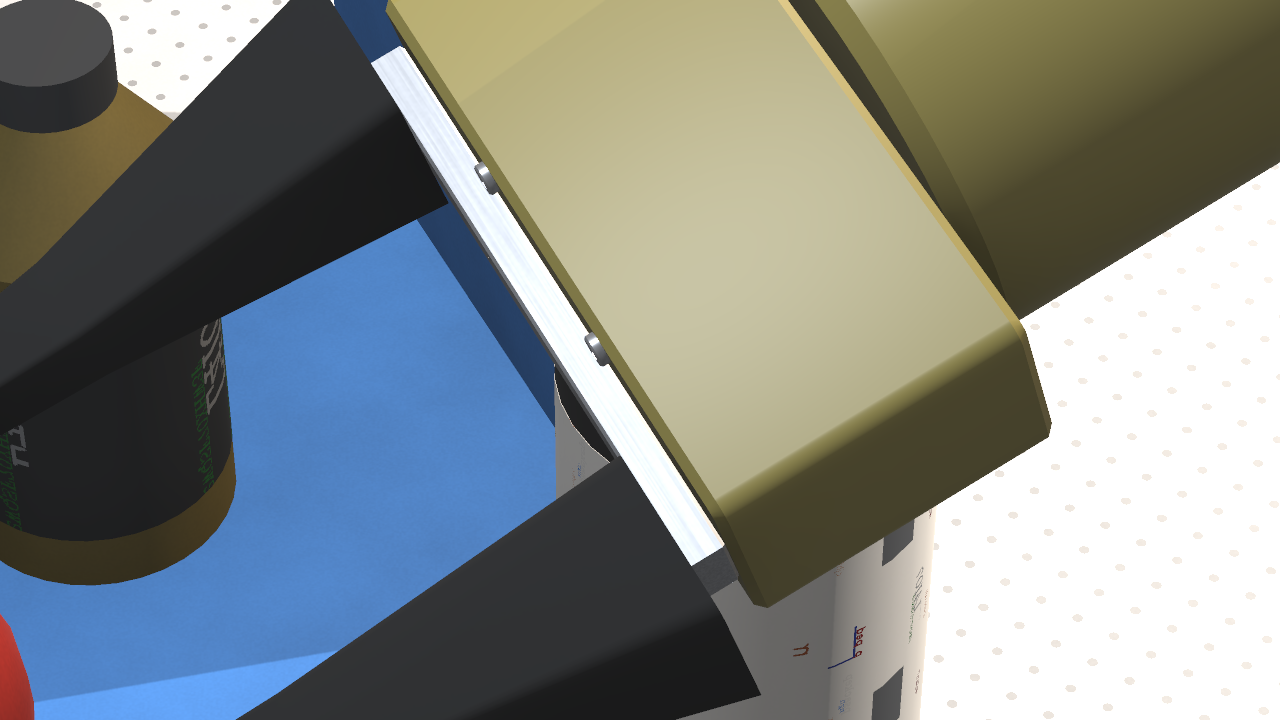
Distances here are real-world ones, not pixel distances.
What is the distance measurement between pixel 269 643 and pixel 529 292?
352mm

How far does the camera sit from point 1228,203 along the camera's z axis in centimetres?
102.5

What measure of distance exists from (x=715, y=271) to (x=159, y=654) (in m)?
0.380

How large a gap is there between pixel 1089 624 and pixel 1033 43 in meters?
0.397

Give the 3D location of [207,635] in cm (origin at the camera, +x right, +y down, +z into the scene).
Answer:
(-9.9, 6.3, 90.6)

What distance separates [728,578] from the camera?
55.0 centimetres

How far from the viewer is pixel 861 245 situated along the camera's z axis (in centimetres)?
54.6

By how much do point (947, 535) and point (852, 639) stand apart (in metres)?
0.170

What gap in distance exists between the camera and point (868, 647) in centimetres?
77.9

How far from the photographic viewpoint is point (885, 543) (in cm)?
76.1

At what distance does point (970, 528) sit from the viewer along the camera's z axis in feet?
3.090

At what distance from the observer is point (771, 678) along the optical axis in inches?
30.44

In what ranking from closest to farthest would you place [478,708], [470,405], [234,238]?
1. [478,708]
2. [234,238]
3. [470,405]

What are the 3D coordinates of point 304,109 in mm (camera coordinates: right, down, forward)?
(-49, -37, 581)

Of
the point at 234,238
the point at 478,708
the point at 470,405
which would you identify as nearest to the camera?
the point at 478,708

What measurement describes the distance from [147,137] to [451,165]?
29.3 cm

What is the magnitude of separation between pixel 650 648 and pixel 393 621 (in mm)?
38

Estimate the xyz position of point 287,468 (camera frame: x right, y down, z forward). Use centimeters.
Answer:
(-8.4, 2.6, 94.4)

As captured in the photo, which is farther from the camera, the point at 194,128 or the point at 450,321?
the point at 450,321

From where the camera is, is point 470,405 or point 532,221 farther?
point 470,405

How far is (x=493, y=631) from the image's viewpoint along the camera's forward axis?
1.763 ft

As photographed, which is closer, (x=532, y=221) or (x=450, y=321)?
(x=532, y=221)

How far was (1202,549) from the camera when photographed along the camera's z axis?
0.937m
